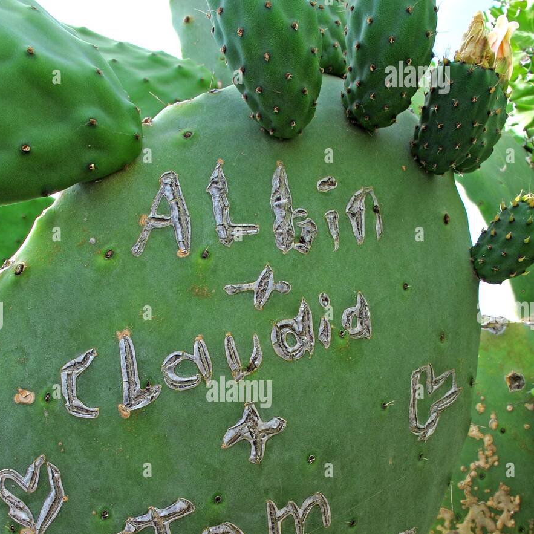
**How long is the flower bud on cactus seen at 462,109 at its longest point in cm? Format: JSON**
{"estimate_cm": 8.6}

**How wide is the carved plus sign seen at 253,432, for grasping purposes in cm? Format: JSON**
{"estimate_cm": 3.2}

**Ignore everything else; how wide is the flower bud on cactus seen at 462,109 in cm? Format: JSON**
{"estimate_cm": 4.3}

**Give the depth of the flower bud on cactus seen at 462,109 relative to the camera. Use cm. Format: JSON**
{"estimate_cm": 59.8}

